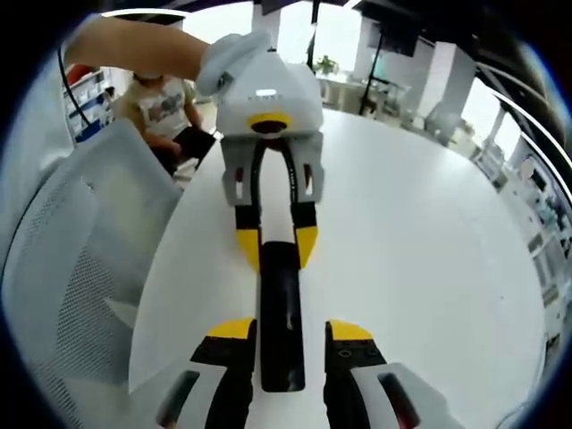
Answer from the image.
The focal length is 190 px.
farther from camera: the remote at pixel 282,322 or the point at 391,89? Farther: the point at 391,89
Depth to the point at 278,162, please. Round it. 0.32 metres or so.
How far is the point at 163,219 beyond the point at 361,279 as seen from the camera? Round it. It's 0.07 metres deeper.
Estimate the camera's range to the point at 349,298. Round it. Maybe 0.18 metres.
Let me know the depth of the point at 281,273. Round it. That's 0.18 metres.
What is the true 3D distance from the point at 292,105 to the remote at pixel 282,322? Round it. That's roughly 0.16 metres.
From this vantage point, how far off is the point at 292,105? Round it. Close to 0.08 metres.
